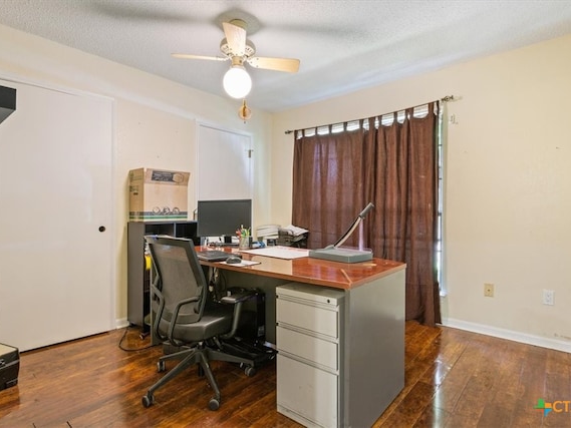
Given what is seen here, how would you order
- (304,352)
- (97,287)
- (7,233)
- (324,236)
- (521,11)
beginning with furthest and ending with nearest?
1. (324,236)
2. (97,287)
3. (7,233)
4. (521,11)
5. (304,352)

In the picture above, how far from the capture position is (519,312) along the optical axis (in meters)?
2.67

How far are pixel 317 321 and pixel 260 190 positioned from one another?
3.13 m

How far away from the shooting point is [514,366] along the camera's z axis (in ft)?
7.33

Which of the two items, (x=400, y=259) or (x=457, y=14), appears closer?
(x=457, y=14)

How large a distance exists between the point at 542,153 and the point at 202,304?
2.85 m

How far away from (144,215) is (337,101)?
2531mm

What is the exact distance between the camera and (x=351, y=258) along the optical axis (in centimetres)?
199

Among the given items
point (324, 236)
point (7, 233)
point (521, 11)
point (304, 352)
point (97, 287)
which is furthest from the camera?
point (324, 236)

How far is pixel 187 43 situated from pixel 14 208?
1.87m

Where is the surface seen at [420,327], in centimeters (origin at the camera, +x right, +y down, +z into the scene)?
(129, 108, 303)

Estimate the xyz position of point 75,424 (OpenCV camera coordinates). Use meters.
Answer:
(-1.09, 1.10, 1.74)

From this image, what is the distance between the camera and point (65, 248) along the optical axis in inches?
112

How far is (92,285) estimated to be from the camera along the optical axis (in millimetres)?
3005

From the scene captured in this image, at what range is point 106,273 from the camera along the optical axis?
3.09 meters

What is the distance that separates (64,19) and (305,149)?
2612mm

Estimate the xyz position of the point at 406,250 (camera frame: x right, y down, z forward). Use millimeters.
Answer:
(1226, 363, 3220)

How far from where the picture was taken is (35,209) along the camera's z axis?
2.68 meters

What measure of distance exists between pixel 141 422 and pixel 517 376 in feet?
7.62

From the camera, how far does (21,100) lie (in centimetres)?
260

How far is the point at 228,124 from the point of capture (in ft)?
13.5

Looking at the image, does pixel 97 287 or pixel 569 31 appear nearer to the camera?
pixel 569 31

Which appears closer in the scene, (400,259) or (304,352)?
(304,352)
